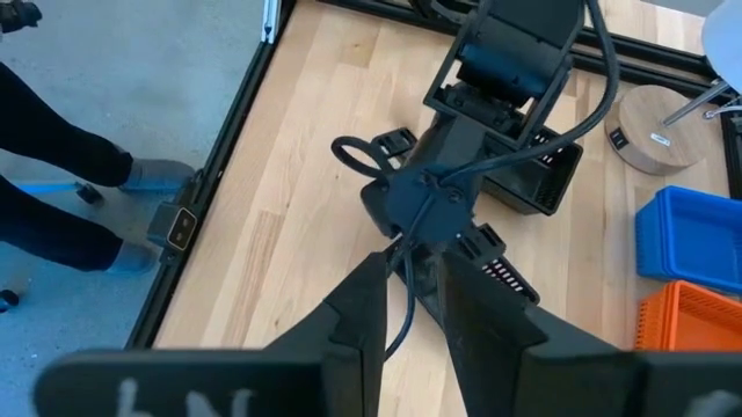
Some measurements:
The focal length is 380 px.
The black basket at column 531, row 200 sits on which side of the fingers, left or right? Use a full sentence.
With respect to the fingers, the black basket at column 531, row 200 is located on the right.
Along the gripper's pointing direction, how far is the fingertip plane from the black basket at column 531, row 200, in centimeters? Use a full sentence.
Looking down the gripper's axis, the fingertips are behind the black basket at column 531, row 200 by 34.8 cm.
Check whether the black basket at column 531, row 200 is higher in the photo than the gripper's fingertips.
Yes.
